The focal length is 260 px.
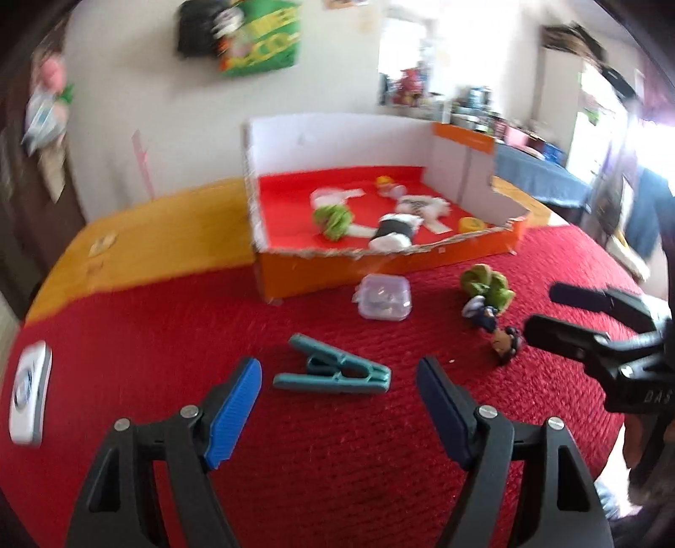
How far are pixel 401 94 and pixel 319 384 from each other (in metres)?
1.458

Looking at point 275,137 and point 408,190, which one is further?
point 408,190

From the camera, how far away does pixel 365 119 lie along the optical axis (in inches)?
11.60

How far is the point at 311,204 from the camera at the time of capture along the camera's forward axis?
29.7 centimetres

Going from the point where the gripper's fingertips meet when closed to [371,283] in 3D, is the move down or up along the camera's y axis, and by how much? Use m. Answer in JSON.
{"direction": "up", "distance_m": 0.041}

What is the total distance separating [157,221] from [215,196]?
0.098 m

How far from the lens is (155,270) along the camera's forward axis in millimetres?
213

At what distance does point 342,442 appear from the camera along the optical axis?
0.114 m

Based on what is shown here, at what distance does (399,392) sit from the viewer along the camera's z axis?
0.444 ft

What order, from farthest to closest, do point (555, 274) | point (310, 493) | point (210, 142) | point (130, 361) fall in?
1. point (210, 142)
2. point (555, 274)
3. point (130, 361)
4. point (310, 493)

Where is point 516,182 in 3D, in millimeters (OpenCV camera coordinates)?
(724, -444, 794)

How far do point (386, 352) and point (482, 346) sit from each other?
0.231ft

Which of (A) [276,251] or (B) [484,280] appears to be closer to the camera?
(A) [276,251]

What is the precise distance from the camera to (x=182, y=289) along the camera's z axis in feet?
0.621

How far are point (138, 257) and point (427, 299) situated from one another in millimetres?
303

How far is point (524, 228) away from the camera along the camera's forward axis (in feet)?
0.711

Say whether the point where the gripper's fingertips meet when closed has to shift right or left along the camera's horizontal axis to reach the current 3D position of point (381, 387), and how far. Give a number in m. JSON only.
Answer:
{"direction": "right", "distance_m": 0.024}

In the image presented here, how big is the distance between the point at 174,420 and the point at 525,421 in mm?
180

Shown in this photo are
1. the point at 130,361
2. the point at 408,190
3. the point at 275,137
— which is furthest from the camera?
the point at 408,190

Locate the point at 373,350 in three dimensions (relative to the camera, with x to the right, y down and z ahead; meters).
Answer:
(0.022, 0.036, 0.155)

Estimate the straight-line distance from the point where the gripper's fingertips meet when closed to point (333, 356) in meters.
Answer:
0.008

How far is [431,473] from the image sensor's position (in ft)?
0.329

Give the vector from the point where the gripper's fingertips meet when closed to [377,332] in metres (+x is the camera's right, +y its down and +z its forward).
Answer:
(0.026, -0.008, 0.035)

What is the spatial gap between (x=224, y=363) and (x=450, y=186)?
35.6 cm

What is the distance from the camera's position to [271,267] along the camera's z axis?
0.158 metres

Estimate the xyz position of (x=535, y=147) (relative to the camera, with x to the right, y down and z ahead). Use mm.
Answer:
(1190, -872, 1031)
